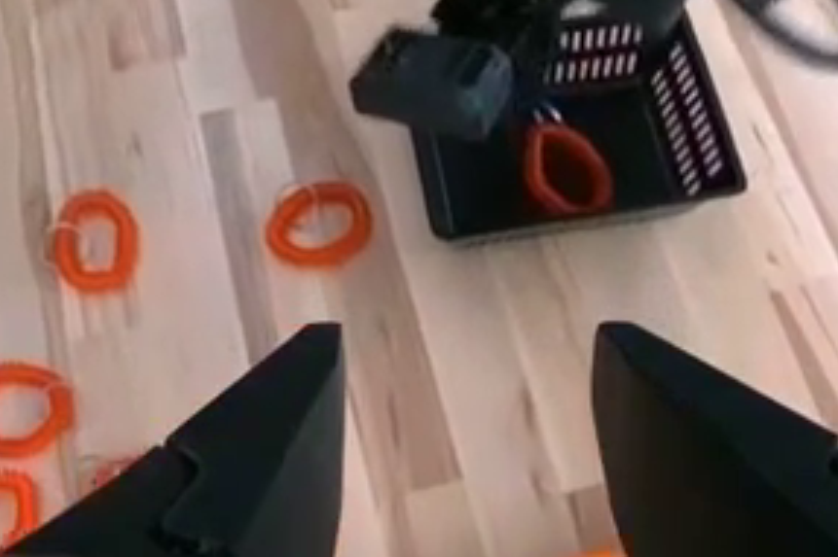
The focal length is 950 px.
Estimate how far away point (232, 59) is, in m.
0.555
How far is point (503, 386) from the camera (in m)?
0.475
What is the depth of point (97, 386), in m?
0.476
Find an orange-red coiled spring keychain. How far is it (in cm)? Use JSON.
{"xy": [10, 374], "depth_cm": 47.2}
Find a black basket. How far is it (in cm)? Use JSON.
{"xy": [632, 94], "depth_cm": 54.0}
